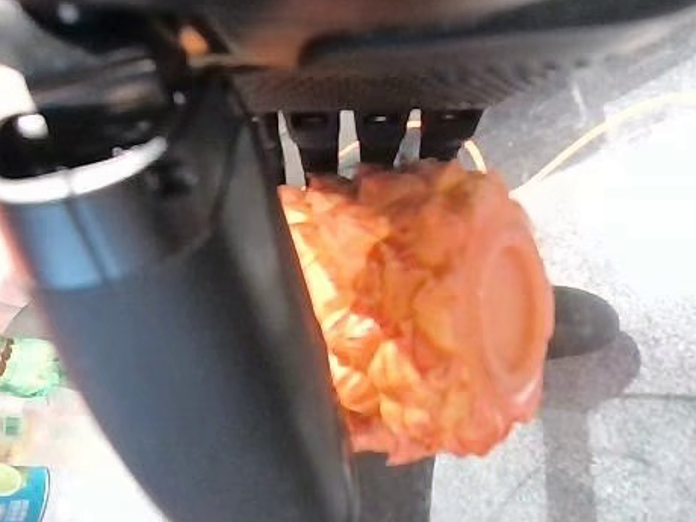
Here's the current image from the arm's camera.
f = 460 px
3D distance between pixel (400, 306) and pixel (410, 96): 1.8 inches
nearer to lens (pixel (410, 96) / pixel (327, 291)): Pixel (410, 96)
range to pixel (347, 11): 1.9 inches
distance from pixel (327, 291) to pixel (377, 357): 0.8 inches
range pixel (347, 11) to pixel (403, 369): 2.9 inches
